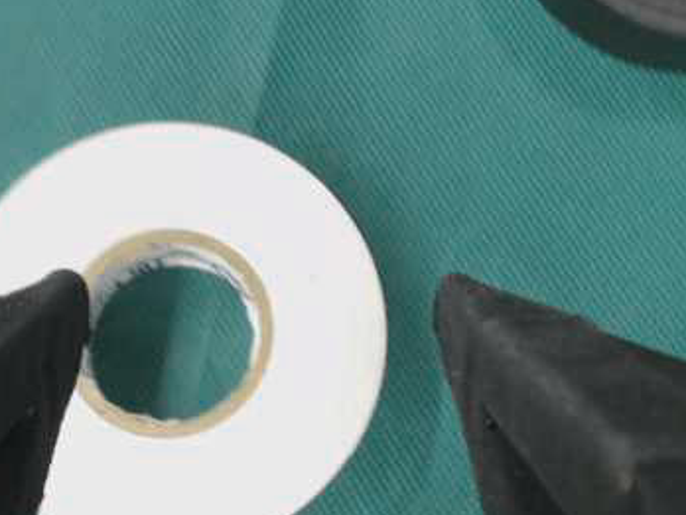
| point <40, 298> compared to point <310, 198>, nearer | Point <40, 298> |
| measured distance point <377, 81> to point <381, 214> | 2.7 cm |
| estimated depth of point <140, 81> | 25.1 cm |
